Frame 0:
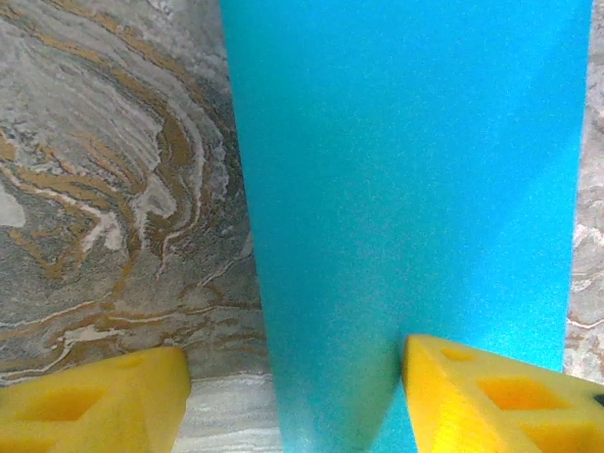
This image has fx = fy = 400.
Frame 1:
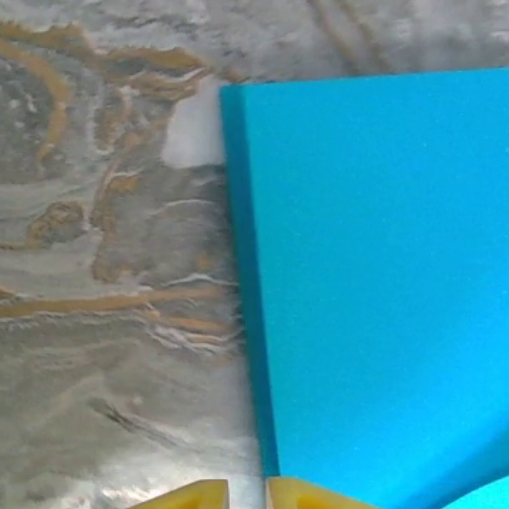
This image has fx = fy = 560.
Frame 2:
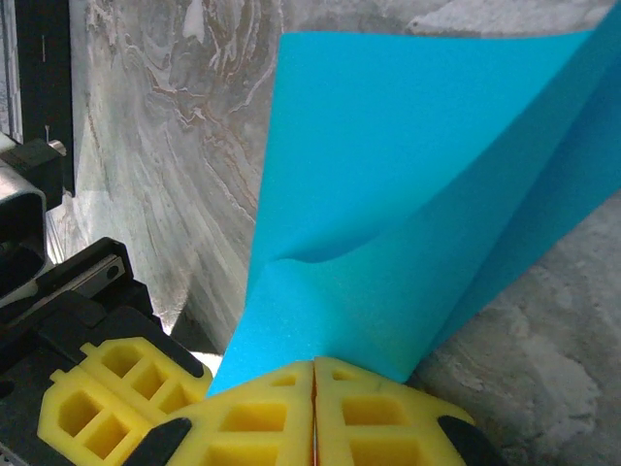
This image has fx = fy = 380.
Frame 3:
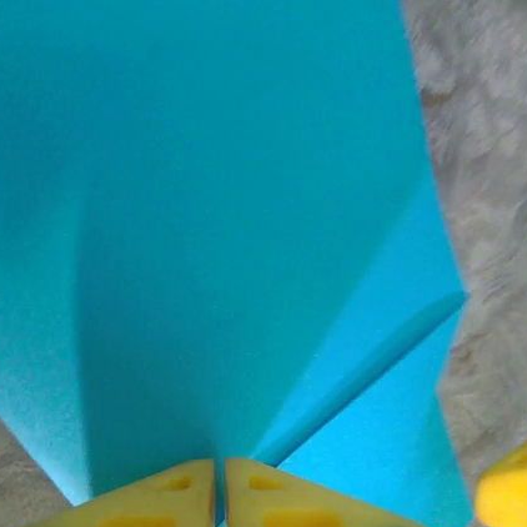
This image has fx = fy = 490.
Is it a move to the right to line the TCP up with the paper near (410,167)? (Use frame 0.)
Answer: yes
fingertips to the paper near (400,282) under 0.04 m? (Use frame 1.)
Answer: no
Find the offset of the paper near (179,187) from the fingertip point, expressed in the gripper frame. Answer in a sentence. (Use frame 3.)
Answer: The fingertips need to go 0.007 m left, 0.053 m up and 0.012 m forward.
